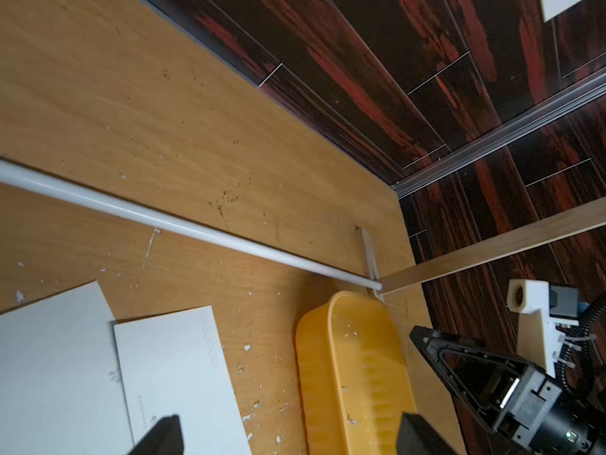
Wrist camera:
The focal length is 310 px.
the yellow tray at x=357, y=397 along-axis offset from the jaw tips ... 23.5 centimetres.
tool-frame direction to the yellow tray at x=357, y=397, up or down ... Down.
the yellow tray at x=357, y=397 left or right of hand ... Right.
